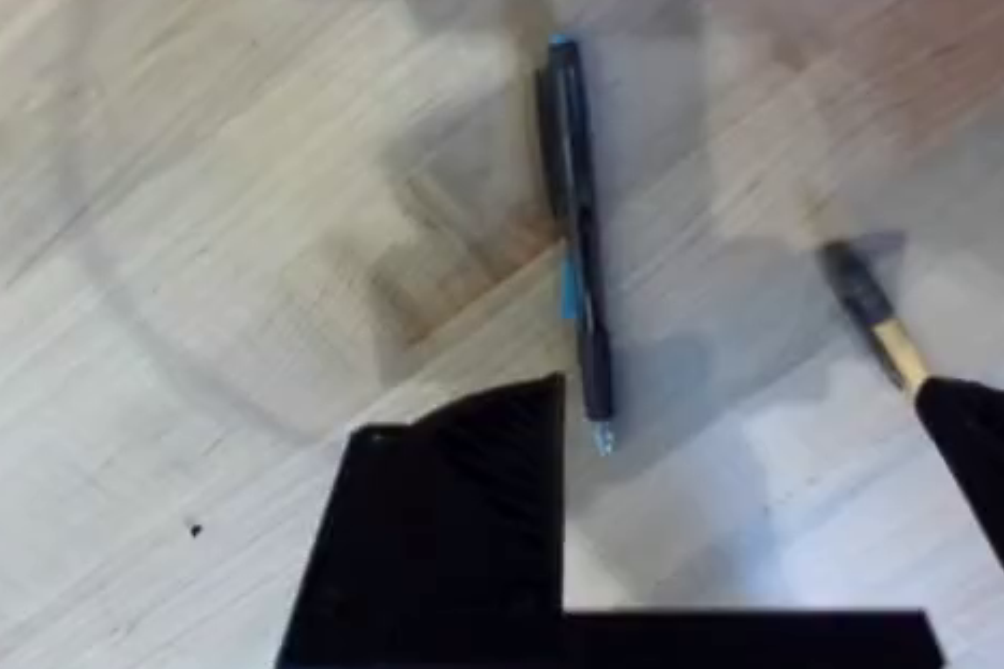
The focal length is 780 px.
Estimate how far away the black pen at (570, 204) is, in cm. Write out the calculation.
True size ≈ 13.1 cm
Endpoints: (555, 37), (591, 425)
Size in pixels = √((591 − 555)² + (425 − 37)²) = 390 px
Distance from the camera = focal length × true size / size in pixels = 780 × 13.1 / 390 = 26.2 cm
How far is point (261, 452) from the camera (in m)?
0.277
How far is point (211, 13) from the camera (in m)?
0.233
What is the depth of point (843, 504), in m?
0.317
